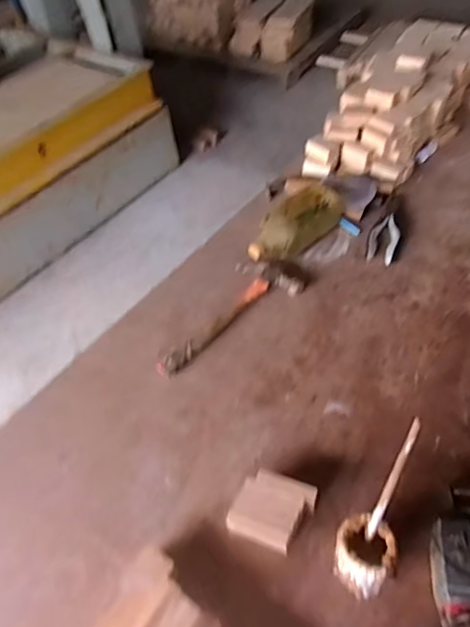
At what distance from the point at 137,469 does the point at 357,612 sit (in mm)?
346

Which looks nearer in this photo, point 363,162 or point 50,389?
point 50,389

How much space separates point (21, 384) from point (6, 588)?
1212 millimetres

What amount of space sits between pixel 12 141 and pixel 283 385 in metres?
1.586

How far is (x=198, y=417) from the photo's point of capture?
2.533ft

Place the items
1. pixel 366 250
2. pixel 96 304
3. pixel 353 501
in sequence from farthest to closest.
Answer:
pixel 96 304, pixel 366 250, pixel 353 501

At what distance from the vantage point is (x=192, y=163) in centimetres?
235.1

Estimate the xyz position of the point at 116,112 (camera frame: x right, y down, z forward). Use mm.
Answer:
(-489, -830, 2020)

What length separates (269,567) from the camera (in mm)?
623

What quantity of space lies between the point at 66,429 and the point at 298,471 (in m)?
0.365

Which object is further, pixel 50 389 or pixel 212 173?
pixel 212 173

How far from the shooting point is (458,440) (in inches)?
27.51

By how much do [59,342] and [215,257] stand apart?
1.050 metres

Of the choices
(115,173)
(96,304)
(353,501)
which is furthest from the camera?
(115,173)

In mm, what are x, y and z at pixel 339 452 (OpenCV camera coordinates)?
(153, 204, 720)

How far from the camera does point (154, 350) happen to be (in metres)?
0.850

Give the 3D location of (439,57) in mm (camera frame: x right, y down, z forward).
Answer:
(493, -618, 1183)

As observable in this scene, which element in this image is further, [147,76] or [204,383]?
[147,76]

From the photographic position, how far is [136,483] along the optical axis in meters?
0.711

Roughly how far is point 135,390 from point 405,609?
485 mm

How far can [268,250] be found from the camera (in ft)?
3.021

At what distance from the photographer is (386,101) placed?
1.064 m

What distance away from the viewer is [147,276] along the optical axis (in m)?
2.003
